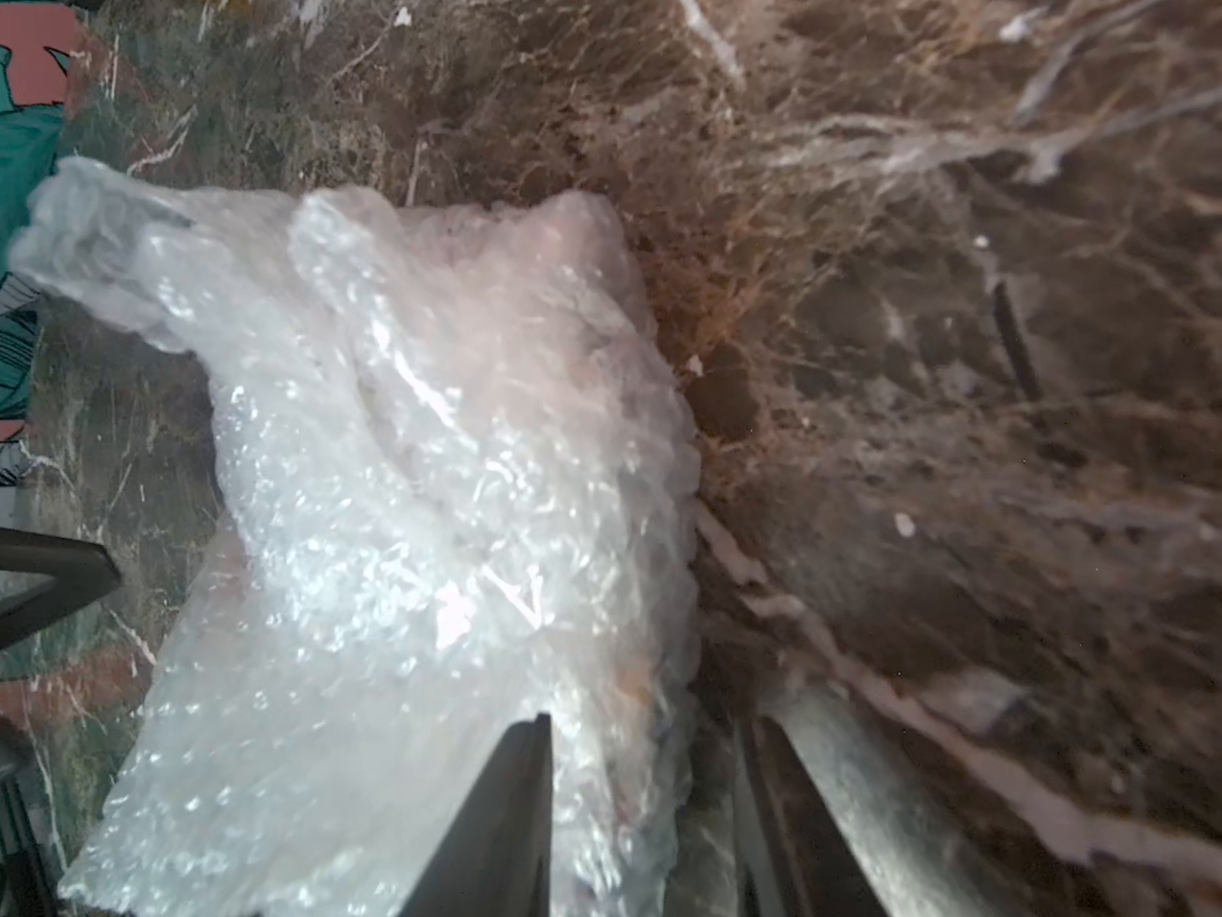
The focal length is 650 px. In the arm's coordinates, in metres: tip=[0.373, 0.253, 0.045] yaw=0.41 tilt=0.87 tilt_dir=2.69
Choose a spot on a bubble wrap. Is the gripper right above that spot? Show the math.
Bubble wrap: pixel (445, 584)
Spot straight below the gripper: (729, 707)
Error right in the image ~ -0.051 m
Error up in the image ~ 0.018 m
Image right, in the arm's axes = (cos(yaw), sin(yaw)) = (cos(0.41), sin(0.41)) = (0.917, 0.399)
Image up, in the arm's axes = (-sin(yaw), cos(yaw)) = (-0.399, 0.917)
Move = error right * image right + error up * image up = -0.051 * (0.917, 0.399) + 0.018 * (-0.399, 0.917) = (-0.054, -0.004) m
Goal = tip + move = (0.373, 0.253) + (-0.054, -0.004) = (0.319, 0.249) m
Distance to move = sqrt((-0.054)**2 + (-0.004)**2) = 0.054 m
Lined up (within 0.02 m)? 0.054 >= 0.02, so no
